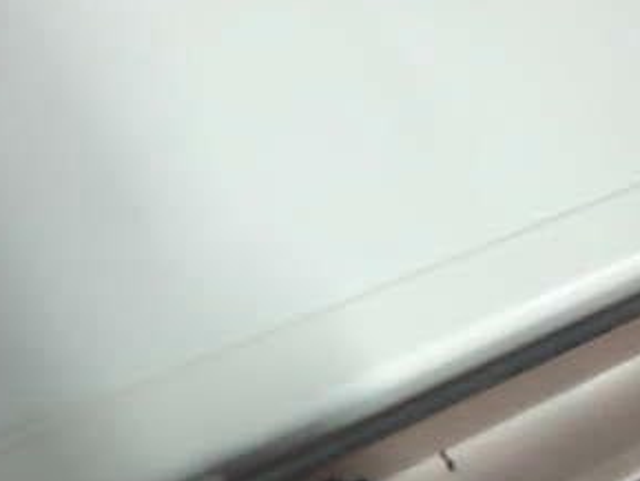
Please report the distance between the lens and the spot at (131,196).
0.133 metres
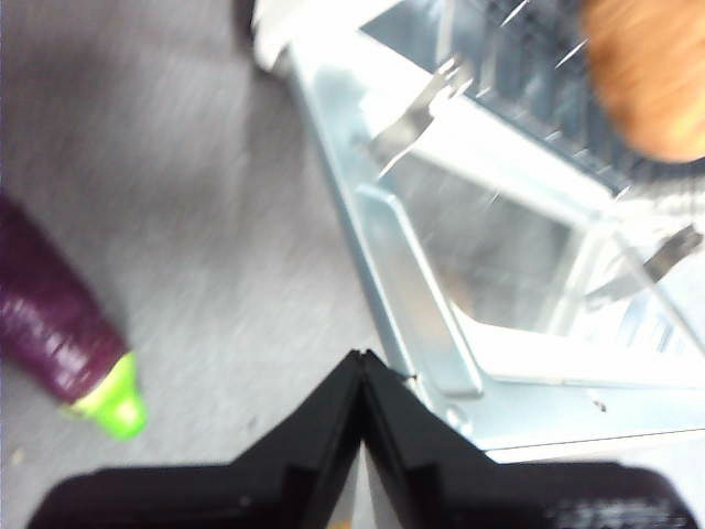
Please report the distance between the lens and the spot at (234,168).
0.224 metres
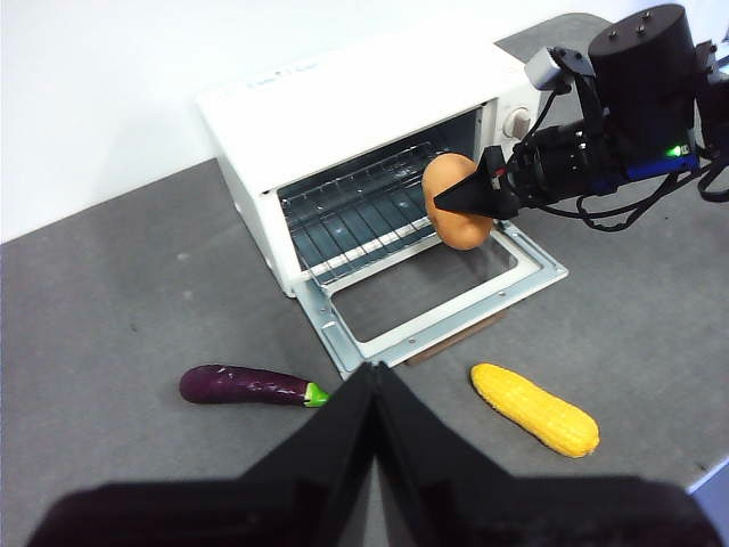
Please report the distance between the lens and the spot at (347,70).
0.624 metres
